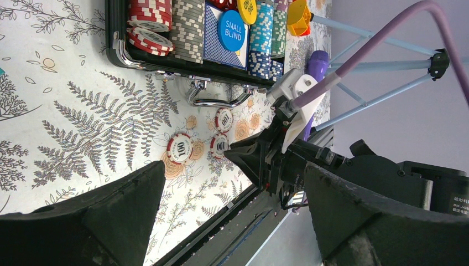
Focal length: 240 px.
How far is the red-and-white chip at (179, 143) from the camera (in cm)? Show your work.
Real size ≈ 3.8 cm
Edge pixels: (179, 133), (179, 163)
Size in pixels = 163 − 133 = 30 px
Distance from the camera = focal length × real size ÷ size in pixels = 240 × 3.8 ÷ 30 = 30.4 cm
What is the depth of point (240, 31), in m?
0.320
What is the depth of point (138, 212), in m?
0.109
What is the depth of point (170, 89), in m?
0.282
